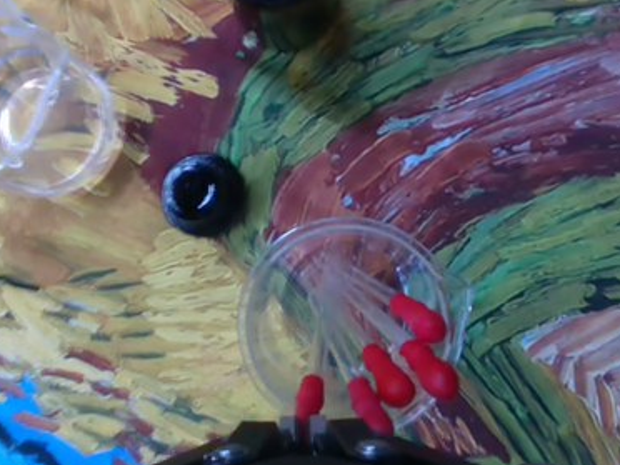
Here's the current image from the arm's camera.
Q1. How far is the surface at (x=584, y=239) from where the picture was taken? I need it in m.
A1. Depth: 0.393 m.

Q2. What is the direct line distance between the surface at (x=580, y=114) and the surface at (x=602, y=384)? I need it in m.
A2. 0.141 m or so.

Q3. Please report the distance between the lens and the surface at (x=65, y=59). I need it in m.
A3. Somewhere near 0.405 m.

